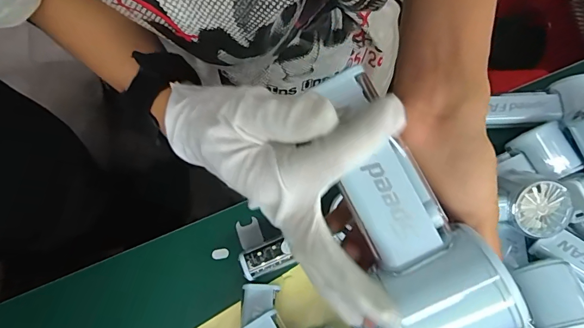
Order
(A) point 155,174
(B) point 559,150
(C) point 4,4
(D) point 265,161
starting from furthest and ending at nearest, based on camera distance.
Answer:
1. (A) point 155,174
2. (B) point 559,150
3. (C) point 4,4
4. (D) point 265,161

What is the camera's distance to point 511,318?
174 mm

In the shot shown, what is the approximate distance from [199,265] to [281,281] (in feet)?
0.298

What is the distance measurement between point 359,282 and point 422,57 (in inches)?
5.00

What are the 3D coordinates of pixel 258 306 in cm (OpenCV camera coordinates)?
(-3.3, 14.0, 37.7)

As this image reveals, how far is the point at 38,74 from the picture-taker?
84.5 centimetres

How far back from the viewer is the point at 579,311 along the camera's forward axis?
1.070 ft

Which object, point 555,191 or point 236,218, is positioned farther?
point 236,218

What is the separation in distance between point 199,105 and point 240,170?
0.047 meters

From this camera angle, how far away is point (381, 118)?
0.177 metres

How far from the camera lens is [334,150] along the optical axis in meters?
0.172

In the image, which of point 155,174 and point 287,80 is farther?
point 155,174

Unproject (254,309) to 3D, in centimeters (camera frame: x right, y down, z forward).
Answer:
(-3.7, 14.2, 37.5)

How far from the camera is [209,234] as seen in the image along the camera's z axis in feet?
1.401

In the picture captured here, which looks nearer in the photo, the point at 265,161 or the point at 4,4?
the point at 265,161

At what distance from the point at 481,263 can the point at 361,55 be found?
31.8cm

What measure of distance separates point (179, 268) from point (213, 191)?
744 millimetres

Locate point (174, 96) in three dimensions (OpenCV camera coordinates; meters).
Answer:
(-0.069, -0.040, 0.225)

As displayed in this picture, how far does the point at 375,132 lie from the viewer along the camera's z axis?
176 mm

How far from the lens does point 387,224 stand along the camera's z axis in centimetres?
19.1

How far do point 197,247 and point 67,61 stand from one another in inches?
28.55

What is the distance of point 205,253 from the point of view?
42.0 cm

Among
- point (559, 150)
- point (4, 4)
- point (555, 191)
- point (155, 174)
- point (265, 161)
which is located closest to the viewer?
point (265, 161)
